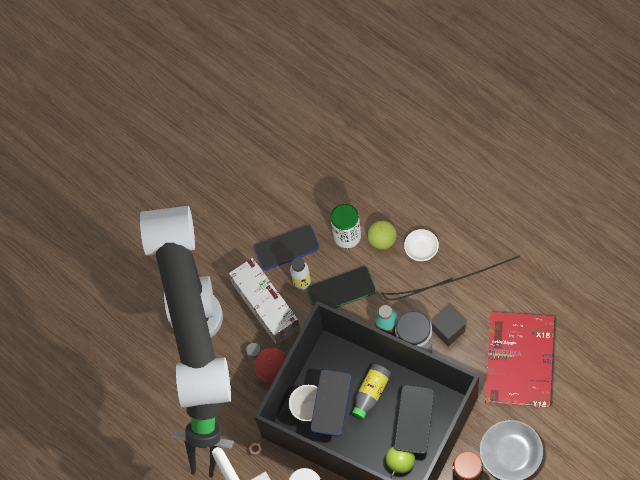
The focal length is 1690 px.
[INFO] the phone @ (x=414, y=419) camera range (centimetres): 377
[INFO] depth to the bottle @ (x=300, y=274) (centimetres): 391
[INFO] est. distance the bottle @ (x=300, y=274) to the spot at pixel (x=316, y=394) (centimetres): 29
[INFO] depth reading for the book @ (x=519, y=359) (centimetres): 387
[INFO] depth reading for the can @ (x=345, y=225) (centimetres): 391
[INFO] the spot at pixel (x=569, y=445) depth from viewpoint (centimetres): 380
